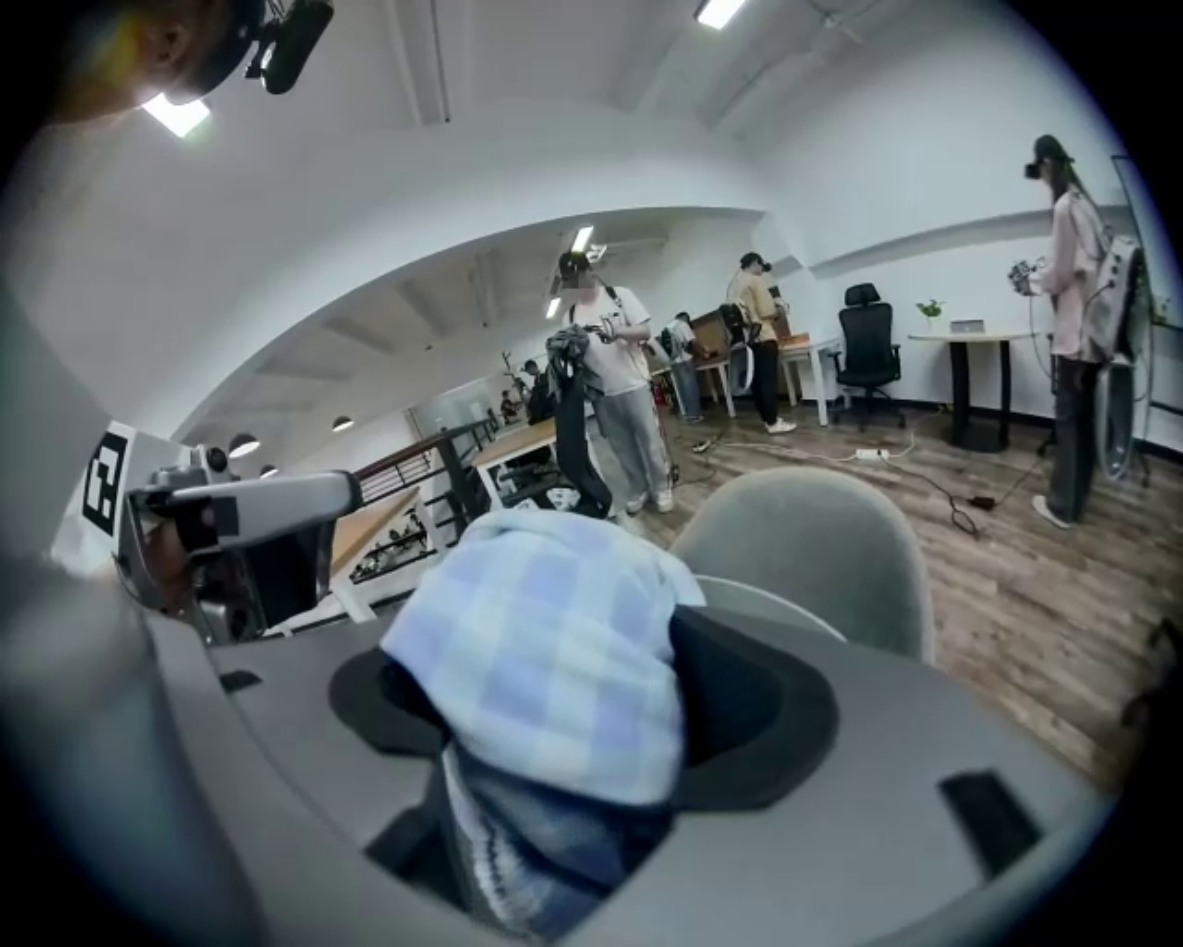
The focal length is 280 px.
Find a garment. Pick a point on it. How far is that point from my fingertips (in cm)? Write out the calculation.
Where the fingertips would meet: at (563, 604), depth ≈ 10.7 cm
Garment: at (631, 426), depth ≈ 175.6 cm
Ahead = object depth − fingertip depth = 175.6 − 10.7 = 164.9 cm
Right of the fingertips ≈ 32.8 cm
Down from the fingertips ≈ -34.9 cm
Total distance = √(ahead² + right² + down²) = √(164.9² + 32.8² + (-34.9)²) = 171.7 cm
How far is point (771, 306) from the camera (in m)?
1.870
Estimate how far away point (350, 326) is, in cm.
345.4
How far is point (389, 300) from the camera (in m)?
3.317
